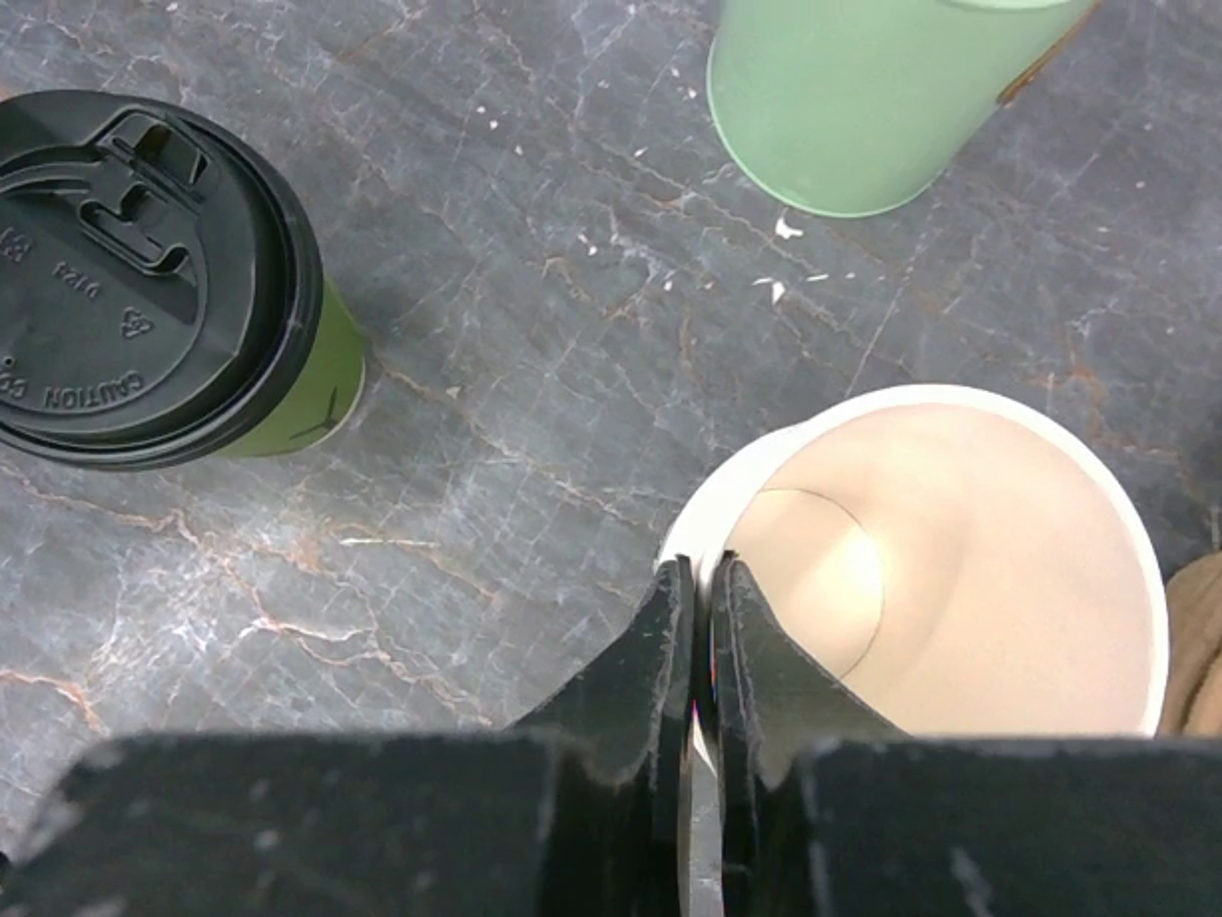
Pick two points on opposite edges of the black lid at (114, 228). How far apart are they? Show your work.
True size ~ 8.4 cm
Edge pixels: (68, 460), (140, 101)
Apparent size = sqrt((140 - 68)**2 + (460 - 101)**2) = 366 px
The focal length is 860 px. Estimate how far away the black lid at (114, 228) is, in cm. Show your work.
Depth = focal length * true size / apparent size = 860 * 8.4 / 366 = 19.7 cm
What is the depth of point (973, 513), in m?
0.18
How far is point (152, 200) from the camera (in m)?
0.20
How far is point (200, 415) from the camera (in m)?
0.20
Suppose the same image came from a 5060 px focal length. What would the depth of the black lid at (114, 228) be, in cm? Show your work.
Depth = focal length * true size / apparent size = 5060 * 8.4 / 366 = 116.1 cm
